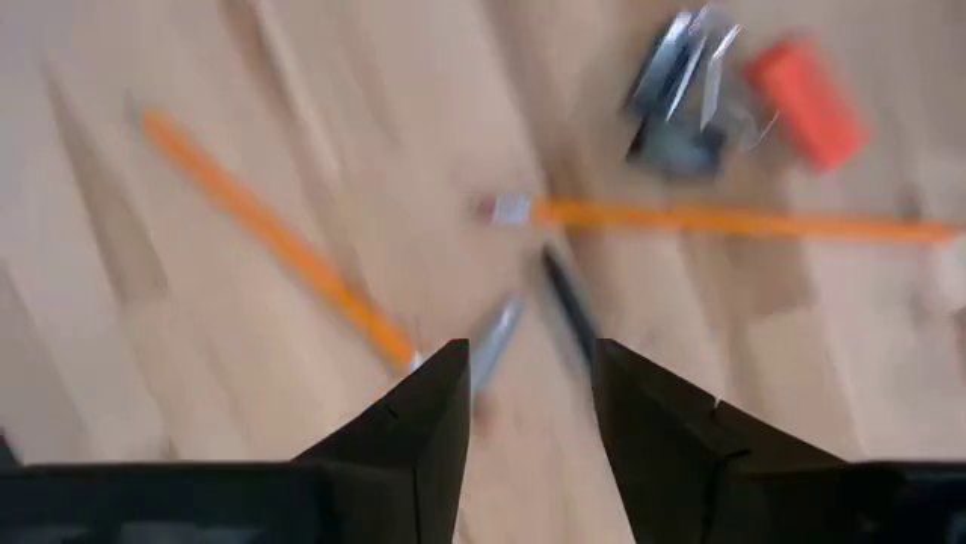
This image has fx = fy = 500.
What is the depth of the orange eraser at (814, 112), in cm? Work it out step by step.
Actual size ≈ 4.9 cm
Opposite edges: (771, 48), (846, 160)
Size in the image = √((846 − 771)² + (160 − 48)²) = 135 px
Depth = focal length × actual size ÷ size in the image = 500 × 4.9 ÷ 135 = 18.1 cm
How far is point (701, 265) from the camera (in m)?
0.20
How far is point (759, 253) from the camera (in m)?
0.20
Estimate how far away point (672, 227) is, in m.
0.20
